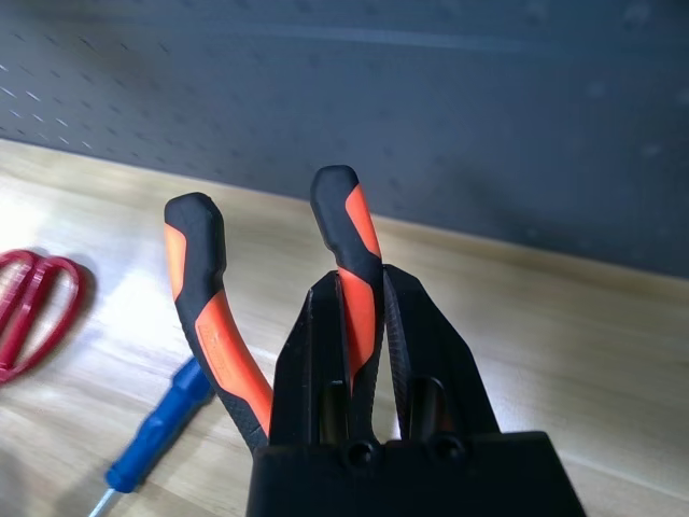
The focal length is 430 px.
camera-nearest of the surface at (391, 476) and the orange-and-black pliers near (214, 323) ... the surface at (391, 476)
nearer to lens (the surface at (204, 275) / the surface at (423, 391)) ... the surface at (423, 391)
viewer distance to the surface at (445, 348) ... 0.090 metres
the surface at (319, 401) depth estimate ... 0.082 metres
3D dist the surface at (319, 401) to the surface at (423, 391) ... 0.021 metres
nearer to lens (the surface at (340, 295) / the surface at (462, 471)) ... the surface at (462, 471)
